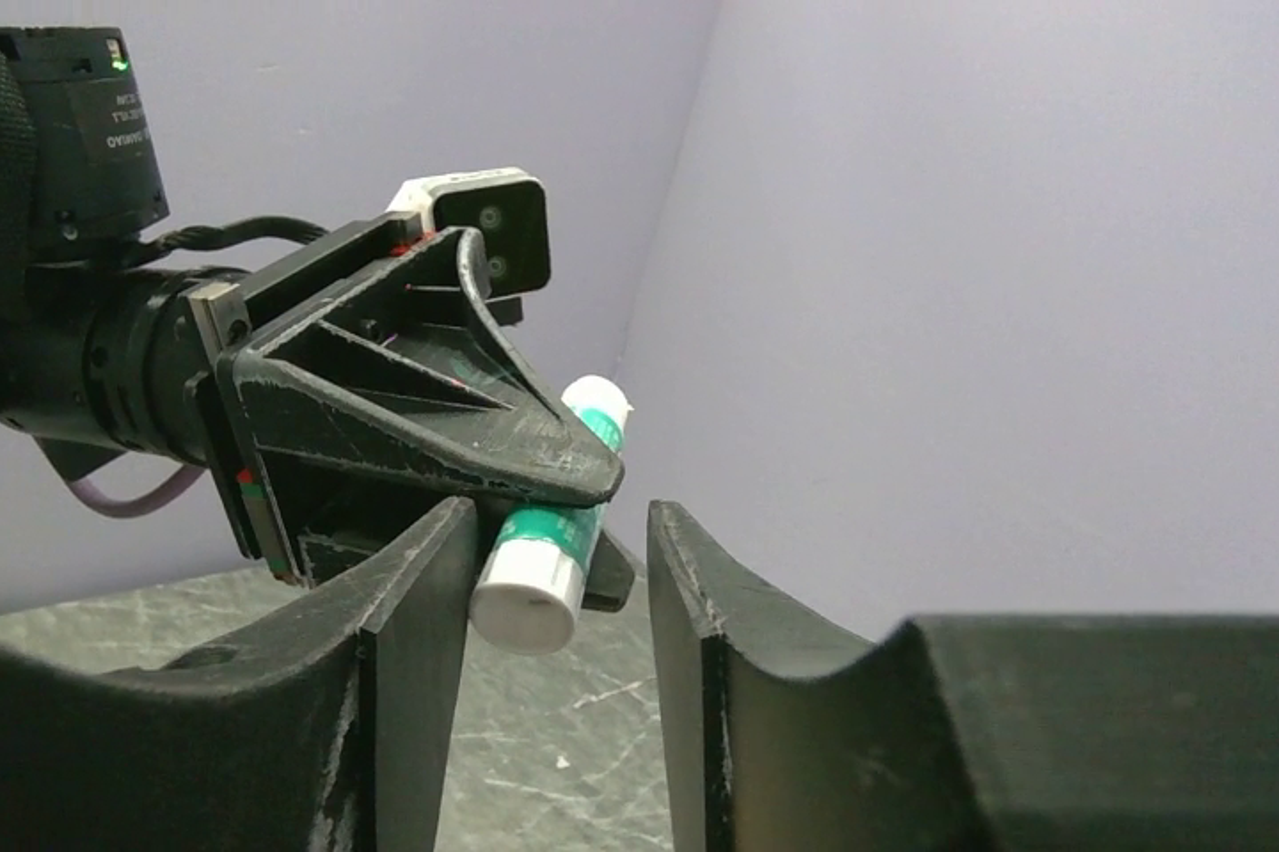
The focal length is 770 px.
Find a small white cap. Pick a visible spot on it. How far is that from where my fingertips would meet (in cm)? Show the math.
Where the fingertips would meet: pixel (563, 519), depth ≈ 14.9 cm
Small white cap: pixel (530, 590), depth ≈ 13.4 cm
Ahead = object depth − fingertip depth = 13.4 − 14.9 = -1.5 cm
Right of the fingertips ≈ -0.5 cm
Down from the fingertips ≈ 1.0 cm
Total distance = √(ahead² + right² + down²) = √((-1.5)² + (-0.5)² + 1.0²) = 1.9 cm
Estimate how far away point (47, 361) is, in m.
0.213
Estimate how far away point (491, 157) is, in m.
0.729
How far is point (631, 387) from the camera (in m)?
0.967
